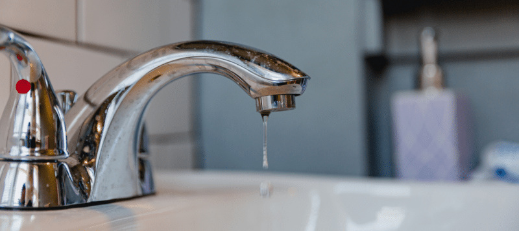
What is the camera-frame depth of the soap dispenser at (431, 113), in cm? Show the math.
Opposite edges: (426, 27), (435, 180)
Real size across the line of sight ≈ 22.4 cm
Size in pixels = √((435 − 426)² + (180 − 27)²) = 153 px
Focal length ≈ 390 px
Depth = focal length × real size / size in pixels = 390 × 22.4 / 153 = 57.1 cm
